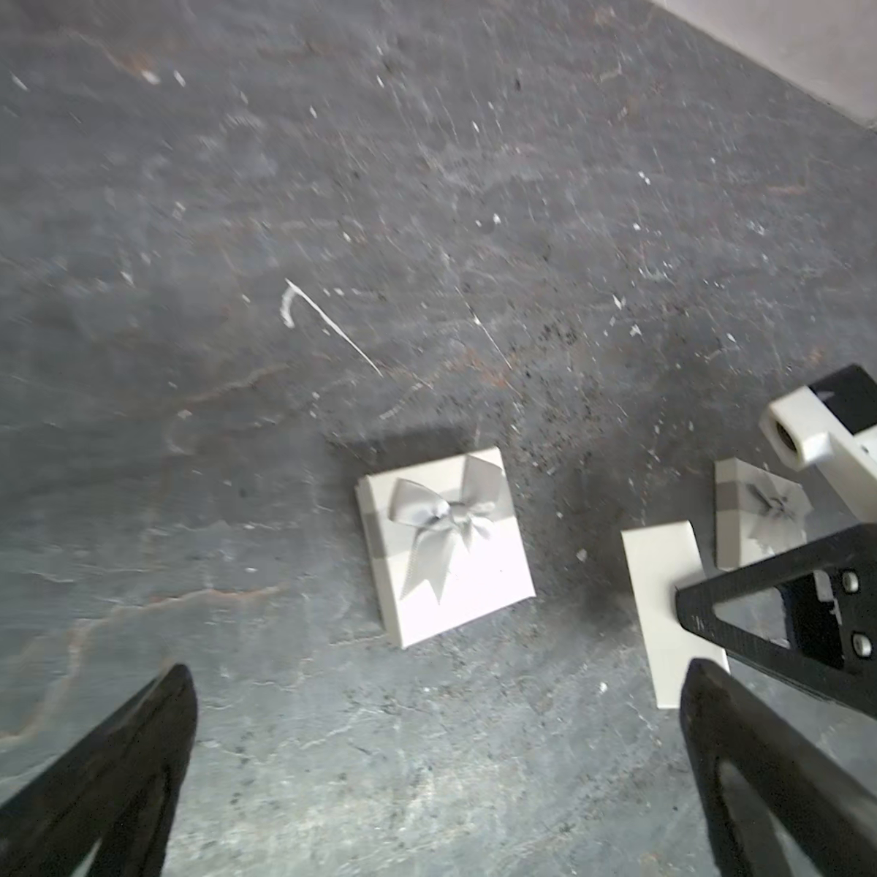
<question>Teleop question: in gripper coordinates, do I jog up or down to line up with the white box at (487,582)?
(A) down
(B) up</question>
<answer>(A) down</answer>
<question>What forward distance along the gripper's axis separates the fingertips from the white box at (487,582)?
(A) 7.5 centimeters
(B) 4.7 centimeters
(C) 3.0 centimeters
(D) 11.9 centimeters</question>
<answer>(D) 11.9 centimeters</answer>
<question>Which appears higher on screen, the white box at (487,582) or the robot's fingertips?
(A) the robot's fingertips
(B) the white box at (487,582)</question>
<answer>(B) the white box at (487,582)</answer>
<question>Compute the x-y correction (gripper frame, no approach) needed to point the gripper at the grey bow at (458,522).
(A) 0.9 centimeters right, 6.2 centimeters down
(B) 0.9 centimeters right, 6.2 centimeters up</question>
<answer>(A) 0.9 centimeters right, 6.2 centimeters down</answer>
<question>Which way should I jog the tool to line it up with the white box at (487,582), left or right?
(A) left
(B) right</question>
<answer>(B) right</answer>
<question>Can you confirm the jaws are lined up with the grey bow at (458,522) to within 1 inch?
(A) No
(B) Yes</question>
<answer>(A) No</answer>
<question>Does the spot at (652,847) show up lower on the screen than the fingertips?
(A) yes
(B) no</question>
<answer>(A) yes</answer>
